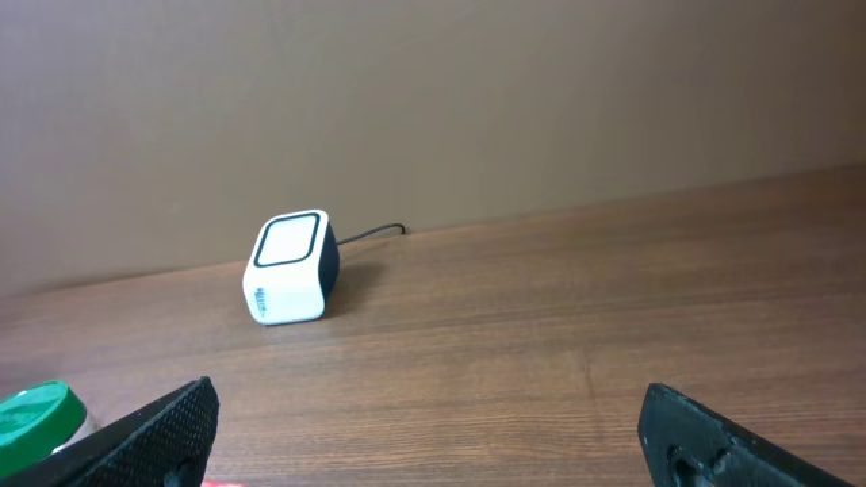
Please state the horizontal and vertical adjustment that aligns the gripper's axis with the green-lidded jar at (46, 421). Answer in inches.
10.0 in to the left / 6.2 in down
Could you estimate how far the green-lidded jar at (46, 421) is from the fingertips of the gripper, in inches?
About 13.0 in
